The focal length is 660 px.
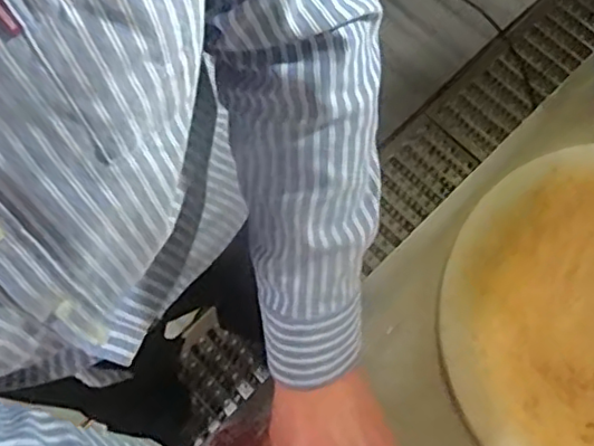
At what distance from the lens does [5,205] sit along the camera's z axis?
0.311 meters

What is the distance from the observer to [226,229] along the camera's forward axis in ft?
2.023

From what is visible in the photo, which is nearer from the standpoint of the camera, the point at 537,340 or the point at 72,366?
the point at 72,366

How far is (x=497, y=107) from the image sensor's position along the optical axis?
1576 mm

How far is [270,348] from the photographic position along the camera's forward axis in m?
0.483

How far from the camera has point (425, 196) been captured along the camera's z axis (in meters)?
1.543

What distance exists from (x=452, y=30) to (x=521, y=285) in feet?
3.881

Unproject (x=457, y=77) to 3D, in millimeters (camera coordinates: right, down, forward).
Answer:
(412, -372, 1626)

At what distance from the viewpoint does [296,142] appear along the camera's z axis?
0.401 metres

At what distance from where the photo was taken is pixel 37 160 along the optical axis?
0.971 ft

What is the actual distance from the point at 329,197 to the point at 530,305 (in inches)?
13.10

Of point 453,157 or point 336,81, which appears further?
point 453,157

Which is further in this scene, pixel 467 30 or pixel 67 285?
pixel 467 30

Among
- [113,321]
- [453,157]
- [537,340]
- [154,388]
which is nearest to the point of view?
[113,321]

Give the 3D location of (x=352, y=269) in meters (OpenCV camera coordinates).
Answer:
(0.039, 0.031, 0.449)

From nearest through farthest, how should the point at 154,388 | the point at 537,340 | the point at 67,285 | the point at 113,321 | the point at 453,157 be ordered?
the point at 67,285
the point at 113,321
the point at 537,340
the point at 154,388
the point at 453,157

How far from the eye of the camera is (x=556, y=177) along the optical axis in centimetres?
68.9

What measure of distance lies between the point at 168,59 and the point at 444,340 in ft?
1.509

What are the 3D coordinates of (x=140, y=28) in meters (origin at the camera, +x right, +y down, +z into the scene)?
(-0.063, -0.079, 0.270)

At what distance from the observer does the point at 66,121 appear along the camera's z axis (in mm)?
286

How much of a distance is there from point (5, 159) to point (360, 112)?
19.7 centimetres

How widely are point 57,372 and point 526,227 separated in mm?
458

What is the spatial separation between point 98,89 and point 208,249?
0.351m
